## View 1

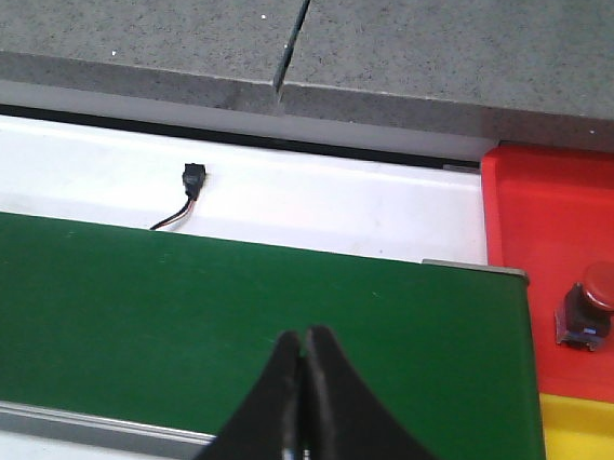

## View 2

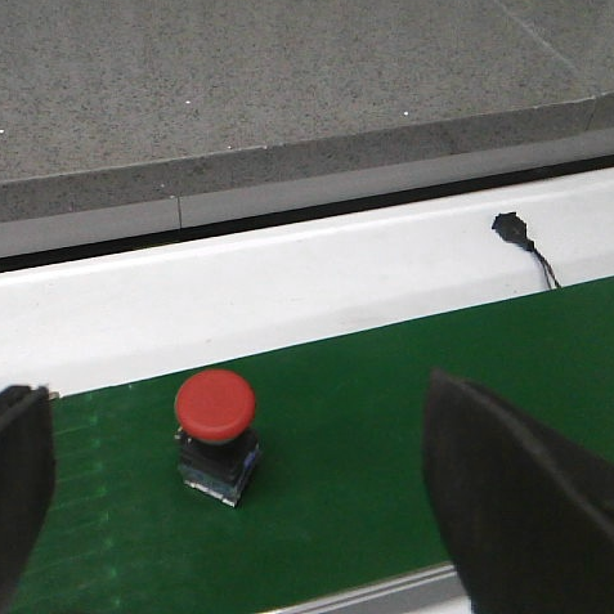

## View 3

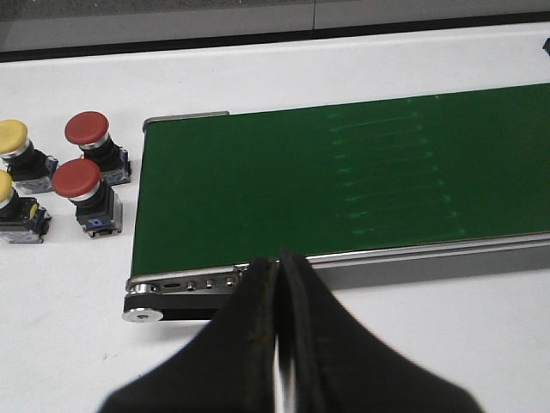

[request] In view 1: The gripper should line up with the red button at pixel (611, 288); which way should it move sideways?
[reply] right
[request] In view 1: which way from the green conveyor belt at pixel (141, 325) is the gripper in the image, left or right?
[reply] right
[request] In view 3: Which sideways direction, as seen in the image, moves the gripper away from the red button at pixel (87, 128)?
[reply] right
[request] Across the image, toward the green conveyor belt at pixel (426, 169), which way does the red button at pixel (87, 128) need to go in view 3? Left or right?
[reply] right
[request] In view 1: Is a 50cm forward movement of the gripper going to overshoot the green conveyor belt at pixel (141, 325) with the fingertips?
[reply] yes
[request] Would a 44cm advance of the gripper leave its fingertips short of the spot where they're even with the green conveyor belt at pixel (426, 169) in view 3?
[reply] no
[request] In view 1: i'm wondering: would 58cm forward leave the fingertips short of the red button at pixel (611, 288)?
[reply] no
